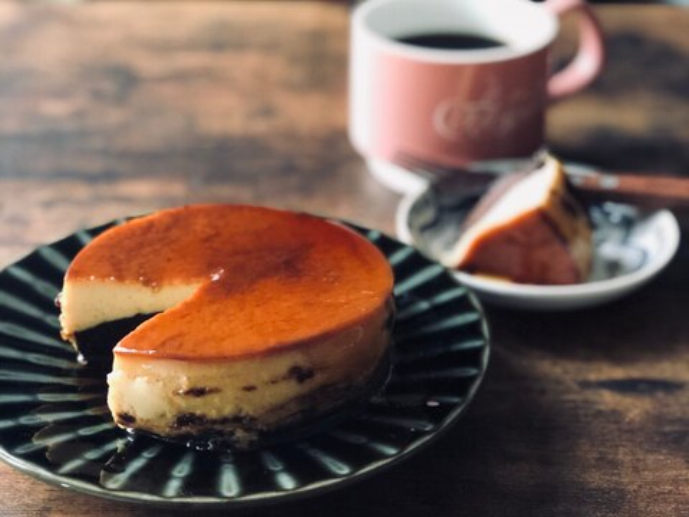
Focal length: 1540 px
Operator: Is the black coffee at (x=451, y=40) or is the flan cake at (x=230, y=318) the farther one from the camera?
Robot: The black coffee.
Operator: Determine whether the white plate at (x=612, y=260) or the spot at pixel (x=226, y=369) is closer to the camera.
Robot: The spot at pixel (x=226, y=369).
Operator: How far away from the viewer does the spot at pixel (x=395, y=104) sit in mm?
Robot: 678 mm.
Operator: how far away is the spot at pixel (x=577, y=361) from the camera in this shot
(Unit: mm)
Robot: 568 mm.
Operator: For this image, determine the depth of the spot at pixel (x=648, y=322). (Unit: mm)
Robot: 590 mm.
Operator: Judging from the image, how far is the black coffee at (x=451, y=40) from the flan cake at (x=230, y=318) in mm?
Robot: 255 mm.
